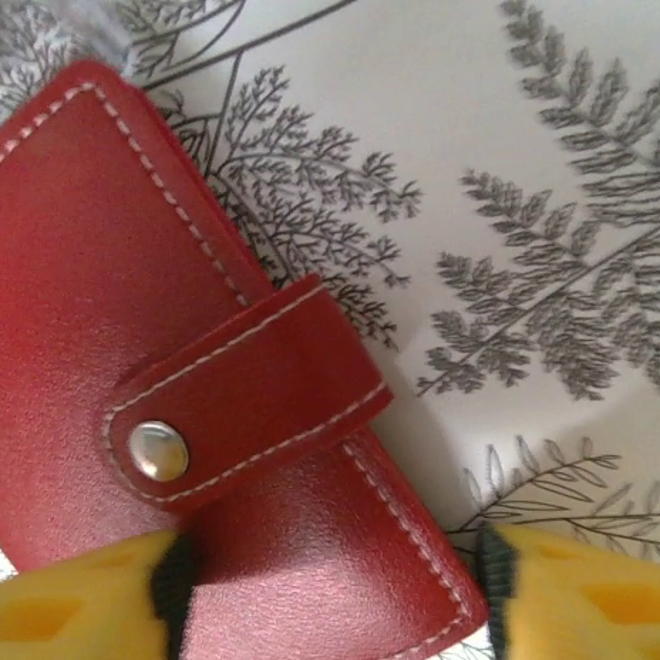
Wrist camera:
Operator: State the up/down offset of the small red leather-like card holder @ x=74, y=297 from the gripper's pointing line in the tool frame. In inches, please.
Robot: 1.7 inches up
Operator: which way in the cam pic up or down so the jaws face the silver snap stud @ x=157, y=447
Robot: up
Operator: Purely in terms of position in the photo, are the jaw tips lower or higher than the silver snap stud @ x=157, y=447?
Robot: lower
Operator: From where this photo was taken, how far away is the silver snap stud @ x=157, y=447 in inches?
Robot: 3.3 inches
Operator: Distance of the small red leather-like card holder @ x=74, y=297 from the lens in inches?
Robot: 3.3 inches
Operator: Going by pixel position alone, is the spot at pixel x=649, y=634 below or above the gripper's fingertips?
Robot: below
